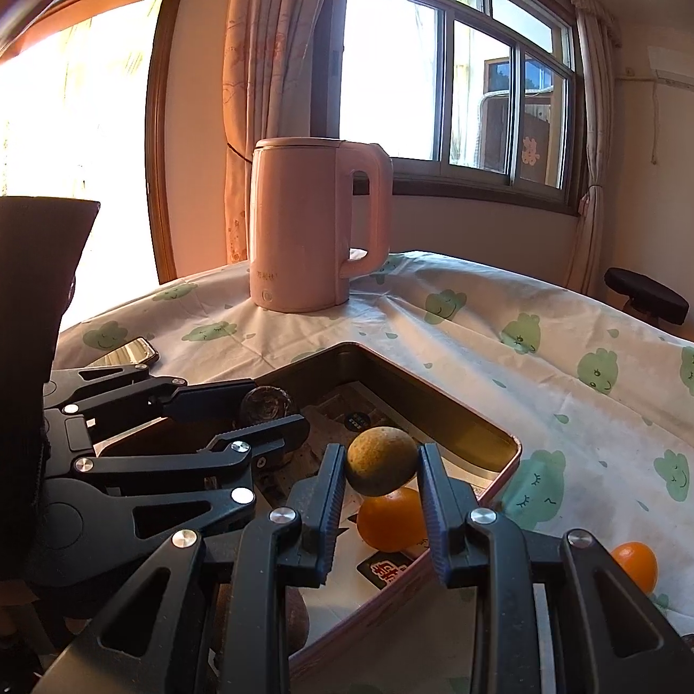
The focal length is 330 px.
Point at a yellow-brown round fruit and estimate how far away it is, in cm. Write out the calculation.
Position in the image: (381, 456)
Endpoints: (347, 461), (417, 461)
Span in the image = 417 - 347 = 70 px
Physical span ≈ 2.4 cm
Distance from the camera = focal length × physical span / span in the image = 330 × 2.4 / 70 = 11.3 cm
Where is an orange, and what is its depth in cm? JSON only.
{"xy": [391, 523], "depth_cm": 14.0}
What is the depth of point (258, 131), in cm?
70.3
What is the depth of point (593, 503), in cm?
16.8
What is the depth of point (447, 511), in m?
0.080
